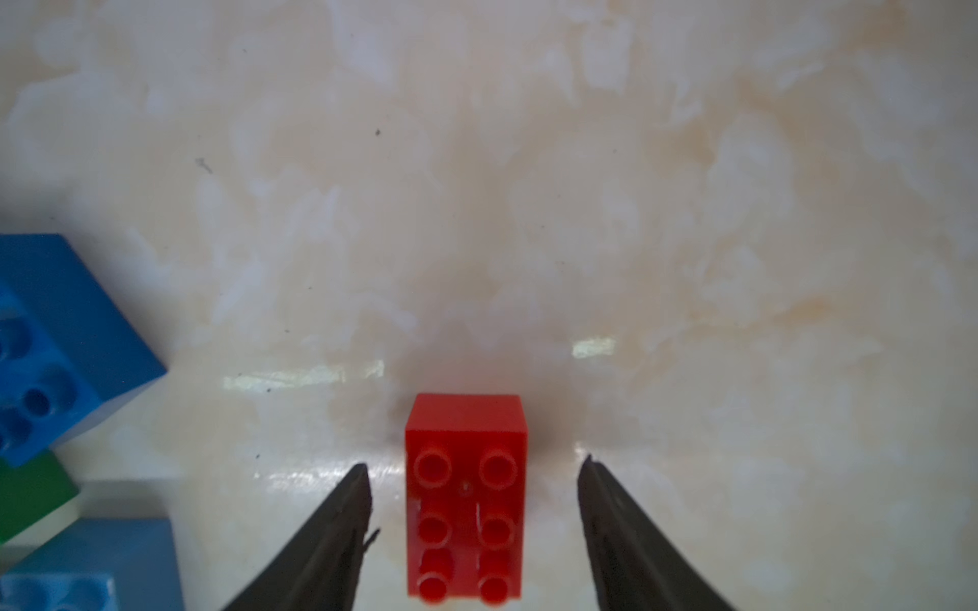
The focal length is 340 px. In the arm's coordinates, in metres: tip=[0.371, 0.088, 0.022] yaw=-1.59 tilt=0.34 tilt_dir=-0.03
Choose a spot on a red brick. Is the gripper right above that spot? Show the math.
Red brick: pixel (464, 497)
Going straight down, the gripper lands at: (480, 491)
Offset right in the image ≈ -0.004 m
Offset up in the image ≈ 0.006 m
Image right, in the arm's axes = (cos(yaw), sin(yaw)) = (cos(-1.59), sin(-1.59)) = (-0.019, -1.000)
Image up, in the arm's axes = (-sin(yaw), cos(yaw)) = (1.000, -0.019)
Move = offset right · image right + offset up · image up = -0.004 · (-0.019, -1.000) + 0.006 · (1.000, -0.019) = (0.006, 0.004) m
New position = tip + move = (0.371, 0.088) + (0.006, 0.004) = (0.377, 0.092) m
Distance to move = √(0.006² + 0.004²) = 0.007 m
Lined up (within 0.02 m)? 0.007 < 0.02, so yes
